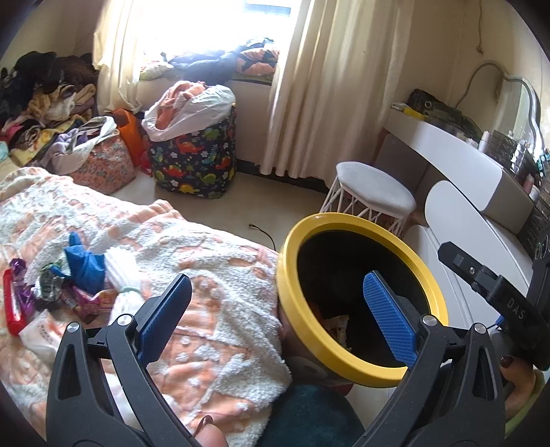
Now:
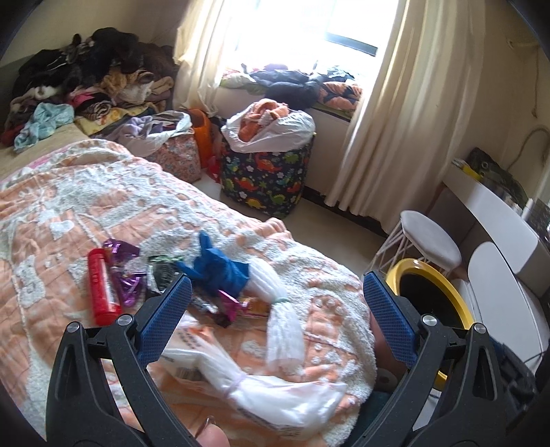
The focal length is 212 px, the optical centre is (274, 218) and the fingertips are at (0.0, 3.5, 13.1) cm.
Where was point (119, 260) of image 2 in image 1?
[18, 275]
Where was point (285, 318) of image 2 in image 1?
[120, 311]
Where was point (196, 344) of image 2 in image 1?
[50, 339]
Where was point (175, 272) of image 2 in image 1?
[54, 277]
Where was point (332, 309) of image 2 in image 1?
[207, 292]
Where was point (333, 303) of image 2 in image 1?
[206, 285]
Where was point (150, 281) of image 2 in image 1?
[36, 289]
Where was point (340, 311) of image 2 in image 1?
[215, 293]
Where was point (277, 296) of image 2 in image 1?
[122, 286]
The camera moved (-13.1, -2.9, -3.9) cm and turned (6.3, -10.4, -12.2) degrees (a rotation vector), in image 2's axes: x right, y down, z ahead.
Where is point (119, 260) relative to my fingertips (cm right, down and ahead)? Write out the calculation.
In image 1: (18, 275)
Lens distortion: too large to triangulate
Depth ≈ 18.3 cm
Right of the camera ≈ -17.0 cm
Down from the camera ≈ 4.6 cm
From the fingertips = (right, down, depth) − fingertips = (-17.0, 4.6, 18.3) − (0.0, 3.5, 13.1) = (-17.0, 1.1, 5.2) cm
Is that point where the fingertips would close? no
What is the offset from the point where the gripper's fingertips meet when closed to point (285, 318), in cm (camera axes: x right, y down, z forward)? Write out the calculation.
In image 1: (120, 311)
Lens distortion: too large to triangulate
Depth ≈ 19.1 cm
Right of the camera ≈ 1.1 cm
Down from the camera ≈ 9.8 cm
From the fingertips = (right, down, depth) − fingertips = (1.1, 9.8, 19.1) − (0.0, 3.5, 13.1) = (1.1, 6.3, 6.0) cm
Is that point where the fingertips would close? no
